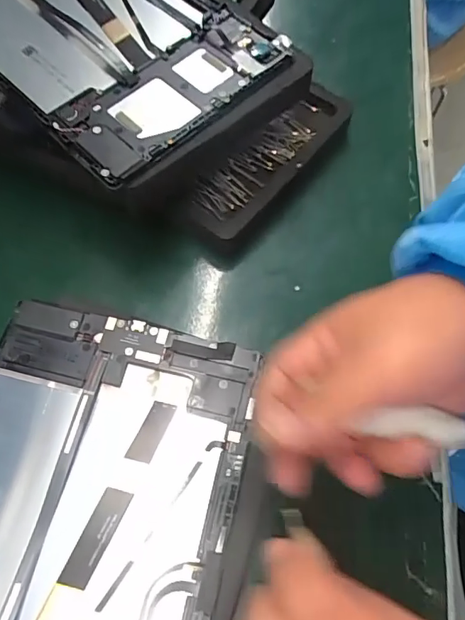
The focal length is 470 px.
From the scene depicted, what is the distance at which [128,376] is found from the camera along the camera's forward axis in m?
0.258

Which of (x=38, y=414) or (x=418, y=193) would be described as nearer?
(x=38, y=414)

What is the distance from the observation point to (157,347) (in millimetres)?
265

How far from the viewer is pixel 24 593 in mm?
213

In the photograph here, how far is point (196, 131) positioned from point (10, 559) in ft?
0.803

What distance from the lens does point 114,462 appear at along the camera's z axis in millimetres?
238

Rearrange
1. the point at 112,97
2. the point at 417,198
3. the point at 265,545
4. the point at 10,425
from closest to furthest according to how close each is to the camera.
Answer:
the point at 265,545
the point at 10,425
the point at 112,97
the point at 417,198

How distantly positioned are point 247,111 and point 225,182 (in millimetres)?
55

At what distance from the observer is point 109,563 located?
0.721 feet

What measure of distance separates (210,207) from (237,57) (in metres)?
0.093

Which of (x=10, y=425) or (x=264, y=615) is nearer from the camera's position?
(x=264, y=615)

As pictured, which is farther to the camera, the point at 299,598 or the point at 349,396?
the point at 349,396

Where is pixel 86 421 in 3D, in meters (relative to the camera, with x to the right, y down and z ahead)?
(-0.077, 0.059, 0.246)

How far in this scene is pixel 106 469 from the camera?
0.773 feet

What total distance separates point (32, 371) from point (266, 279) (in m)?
0.156

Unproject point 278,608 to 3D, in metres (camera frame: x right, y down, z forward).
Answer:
(0.016, 0.101, 0.160)

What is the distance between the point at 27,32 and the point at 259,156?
174mm

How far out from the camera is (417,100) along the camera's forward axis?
387 mm

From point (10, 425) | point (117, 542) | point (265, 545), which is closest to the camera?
point (265, 545)

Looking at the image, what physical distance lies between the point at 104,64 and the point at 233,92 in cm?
8.7

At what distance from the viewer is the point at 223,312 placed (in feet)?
1.001

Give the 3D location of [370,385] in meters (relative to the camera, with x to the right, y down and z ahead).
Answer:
(0.053, 0.029, 0.182)

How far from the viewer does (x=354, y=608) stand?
15.4 cm
